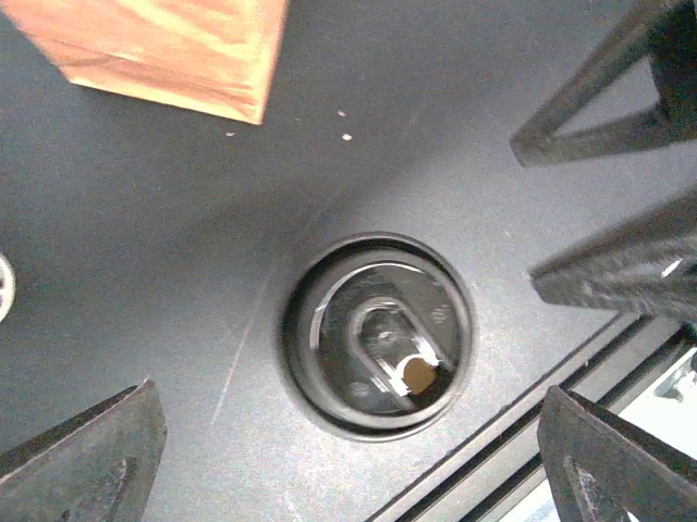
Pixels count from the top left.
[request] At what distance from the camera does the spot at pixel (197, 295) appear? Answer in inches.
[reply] Estimated at 10.8 in.
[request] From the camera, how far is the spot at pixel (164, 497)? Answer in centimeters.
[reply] I'd say 26.2 cm.
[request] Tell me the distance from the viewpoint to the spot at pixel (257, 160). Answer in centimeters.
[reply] 29.0 cm from the camera.
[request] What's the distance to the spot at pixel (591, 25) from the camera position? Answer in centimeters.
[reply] Depth: 34.7 cm.
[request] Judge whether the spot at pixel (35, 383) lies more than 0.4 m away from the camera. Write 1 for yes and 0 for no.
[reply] 0
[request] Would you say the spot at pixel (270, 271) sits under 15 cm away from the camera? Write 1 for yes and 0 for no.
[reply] 0
